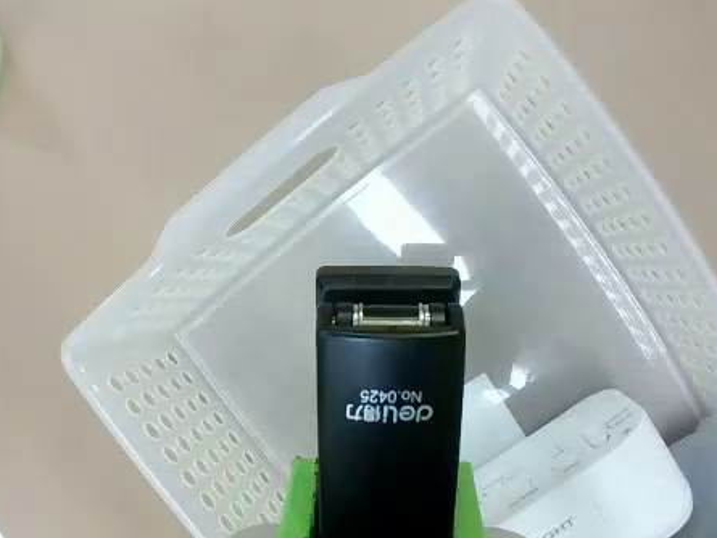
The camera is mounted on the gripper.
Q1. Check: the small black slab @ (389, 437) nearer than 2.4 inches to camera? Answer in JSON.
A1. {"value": false}

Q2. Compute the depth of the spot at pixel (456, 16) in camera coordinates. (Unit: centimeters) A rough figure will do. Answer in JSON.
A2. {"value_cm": 19}

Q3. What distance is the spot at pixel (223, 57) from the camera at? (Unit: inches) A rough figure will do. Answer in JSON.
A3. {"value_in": 11}

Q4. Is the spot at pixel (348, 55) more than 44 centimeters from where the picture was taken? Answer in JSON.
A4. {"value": false}

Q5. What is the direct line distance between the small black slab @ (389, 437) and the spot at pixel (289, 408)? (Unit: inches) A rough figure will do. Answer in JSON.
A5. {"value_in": 7}

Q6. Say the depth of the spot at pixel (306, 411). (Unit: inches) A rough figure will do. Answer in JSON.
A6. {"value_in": 11}

